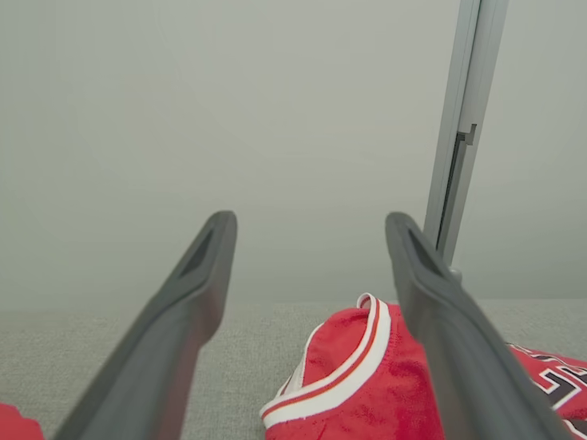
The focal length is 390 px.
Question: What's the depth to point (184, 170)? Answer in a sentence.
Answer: The z-distance from the camera to point (184, 170) is 621 mm.

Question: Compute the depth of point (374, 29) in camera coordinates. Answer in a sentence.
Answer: The distance between the lens and point (374, 29) is 536 mm.

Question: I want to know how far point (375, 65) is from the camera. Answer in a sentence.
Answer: From the viewpoint of this photo, point (375, 65) is 555 mm away.

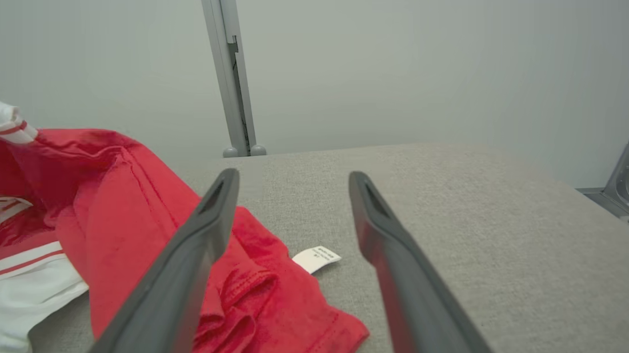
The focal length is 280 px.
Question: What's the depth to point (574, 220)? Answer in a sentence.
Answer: The z-distance from the camera to point (574, 220) is 263 mm.

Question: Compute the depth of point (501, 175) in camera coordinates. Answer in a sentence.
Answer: The distance between the lens and point (501, 175) is 329 mm.

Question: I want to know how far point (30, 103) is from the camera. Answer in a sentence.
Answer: From the viewpoint of this photo, point (30, 103) is 591 mm away.

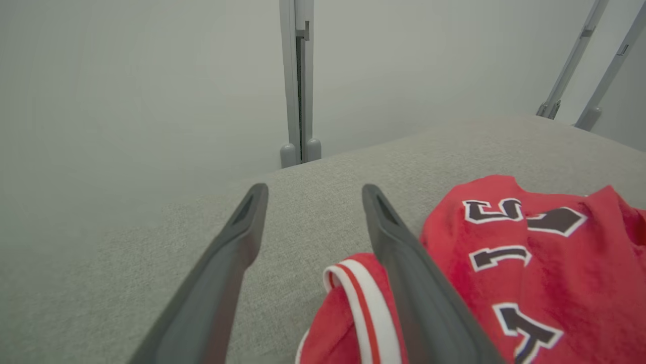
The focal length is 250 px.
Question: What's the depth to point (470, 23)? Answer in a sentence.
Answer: The z-distance from the camera to point (470, 23) is 614 mm.

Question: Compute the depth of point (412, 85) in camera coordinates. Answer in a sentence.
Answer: The distance between the lens and point (412, 85) is 652 mm.

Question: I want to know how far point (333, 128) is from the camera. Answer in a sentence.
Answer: From the viewpoint of this photo, point (333, 128) is 630 mm away.

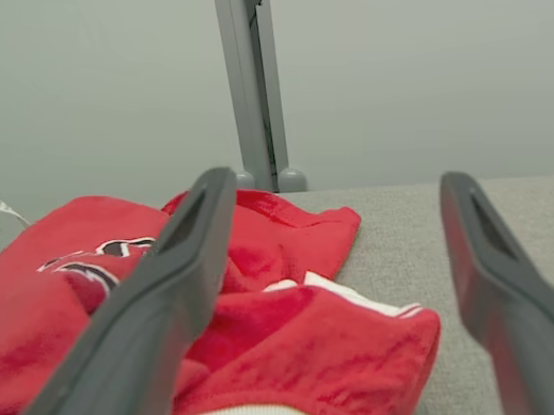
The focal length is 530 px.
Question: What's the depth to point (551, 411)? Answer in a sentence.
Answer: The z-distance from the camera to point (551, 411) is 62 mm.

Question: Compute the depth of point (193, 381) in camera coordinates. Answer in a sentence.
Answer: The distance between the lens and point (193, 381) is 161 mm.

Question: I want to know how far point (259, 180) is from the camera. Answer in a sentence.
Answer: From the viewpoint of this photo, point (259, 180) is 735 mm away.

